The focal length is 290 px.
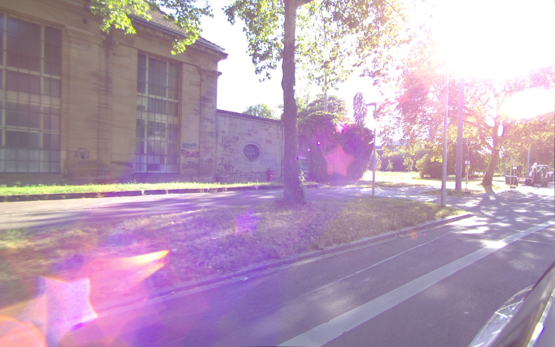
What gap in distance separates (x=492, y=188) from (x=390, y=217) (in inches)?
903

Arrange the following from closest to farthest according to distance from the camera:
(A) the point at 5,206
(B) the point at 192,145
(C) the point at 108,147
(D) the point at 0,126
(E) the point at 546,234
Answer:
(E) the point at 546,234 < (A) the point at 5,206 < (D) the point at 0,126 < (C) the point at 108,147 < (B) the point at 192,145

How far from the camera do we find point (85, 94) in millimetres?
13074

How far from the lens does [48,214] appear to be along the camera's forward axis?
752 cm

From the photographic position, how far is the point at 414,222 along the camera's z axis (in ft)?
27.5

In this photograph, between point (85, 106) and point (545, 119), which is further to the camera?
point (545, 119)

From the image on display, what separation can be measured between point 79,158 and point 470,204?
62.0ft

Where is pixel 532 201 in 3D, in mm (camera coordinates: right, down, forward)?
(14992, 1772, 16647)

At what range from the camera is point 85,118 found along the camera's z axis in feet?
42.9

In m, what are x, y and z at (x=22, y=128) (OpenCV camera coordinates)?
(-10.45, -1.67, 11.96)

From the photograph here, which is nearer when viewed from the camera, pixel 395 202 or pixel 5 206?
pixel 5 206

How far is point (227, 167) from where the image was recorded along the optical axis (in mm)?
18805

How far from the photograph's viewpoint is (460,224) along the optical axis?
8.94 meters

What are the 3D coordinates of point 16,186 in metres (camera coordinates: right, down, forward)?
(-9.56, 0.60, 10.67)

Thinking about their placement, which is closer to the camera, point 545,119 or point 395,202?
point 395,202

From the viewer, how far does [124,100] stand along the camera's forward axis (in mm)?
14421

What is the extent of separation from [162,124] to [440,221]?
14.1 m

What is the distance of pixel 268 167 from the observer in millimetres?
21390

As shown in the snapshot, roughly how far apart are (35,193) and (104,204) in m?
2.37

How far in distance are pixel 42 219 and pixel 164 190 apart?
5.40m

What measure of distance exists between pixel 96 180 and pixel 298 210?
34.0ft

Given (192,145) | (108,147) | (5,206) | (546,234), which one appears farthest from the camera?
(192,145)

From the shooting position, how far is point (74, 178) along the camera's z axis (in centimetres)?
1284
